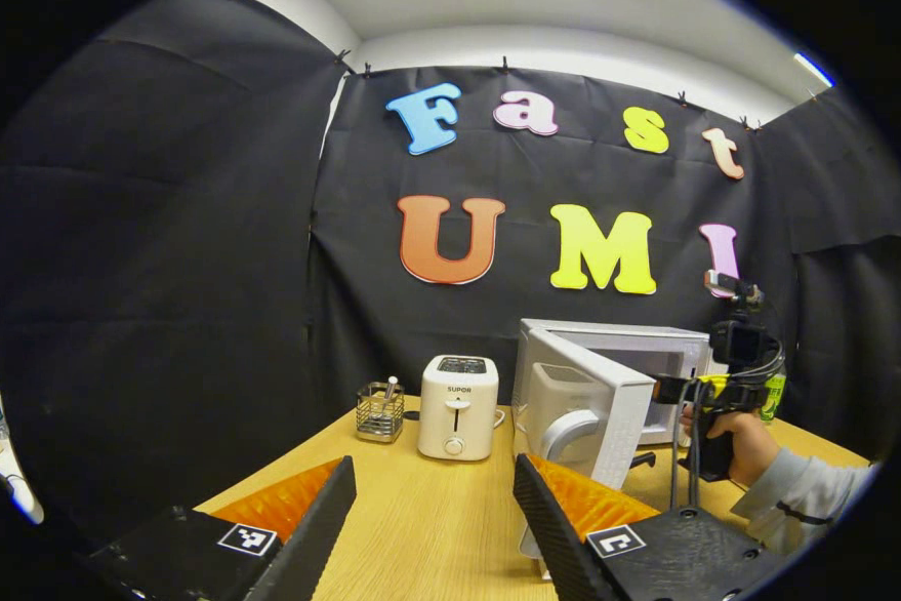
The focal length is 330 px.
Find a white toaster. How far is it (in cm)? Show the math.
Location: (460, 378)
Endpoints: (421, 404), (495, 410)
Apparent span = √((495 - 421)² + (410 - 404)²) = 74 px
True span ≈ 11.4 cm
Depth = focal length × true span / apparent span = 330 × 11.4 / 74 = 50.8 cm
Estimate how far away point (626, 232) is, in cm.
87.2
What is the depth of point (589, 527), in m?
0.074
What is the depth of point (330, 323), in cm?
90.3
